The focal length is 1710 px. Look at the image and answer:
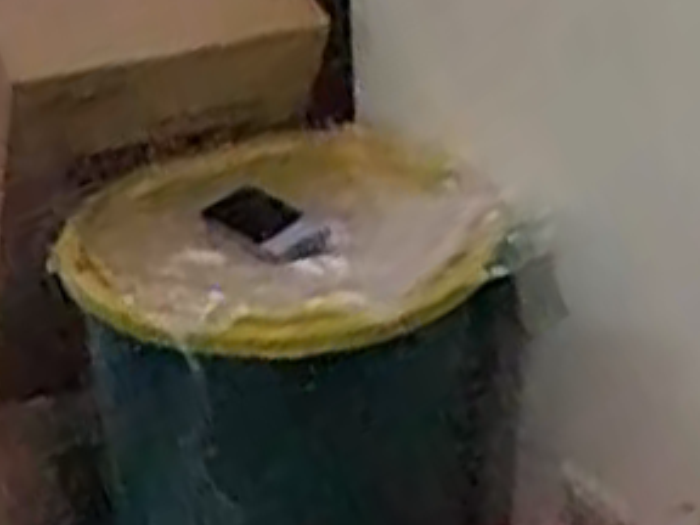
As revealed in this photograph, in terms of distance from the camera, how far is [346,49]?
177.7 centimetres

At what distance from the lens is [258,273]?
5.121 ft

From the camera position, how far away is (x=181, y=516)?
63.91 inches

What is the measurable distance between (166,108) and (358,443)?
0.39m

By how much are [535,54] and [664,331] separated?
1.008 ft

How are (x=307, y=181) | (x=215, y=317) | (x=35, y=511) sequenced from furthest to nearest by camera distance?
(x=35, y=511) > (x=307, y=181) > (x=215, y=317)

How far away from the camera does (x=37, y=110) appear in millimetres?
1573

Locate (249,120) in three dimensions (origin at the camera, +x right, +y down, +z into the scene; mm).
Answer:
(-105, -148, 1774)

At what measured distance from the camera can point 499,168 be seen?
5.705 ft

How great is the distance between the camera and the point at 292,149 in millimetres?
1744

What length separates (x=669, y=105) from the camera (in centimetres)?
178.5

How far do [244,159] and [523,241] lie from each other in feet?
0.99

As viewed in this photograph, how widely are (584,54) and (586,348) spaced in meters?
0.30

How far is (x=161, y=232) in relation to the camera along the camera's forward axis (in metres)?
1.67

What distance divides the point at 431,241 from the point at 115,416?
1.150 ft

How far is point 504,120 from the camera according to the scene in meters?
1.72

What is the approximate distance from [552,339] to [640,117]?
24.7 cm

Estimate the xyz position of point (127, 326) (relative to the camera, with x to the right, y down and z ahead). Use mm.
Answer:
(-199, 58, 1524)

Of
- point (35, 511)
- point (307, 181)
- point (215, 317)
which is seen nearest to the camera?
point (215, 317)

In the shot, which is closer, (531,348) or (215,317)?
(215,317)

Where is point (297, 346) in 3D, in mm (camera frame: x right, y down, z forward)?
(-48, 76, 1550)
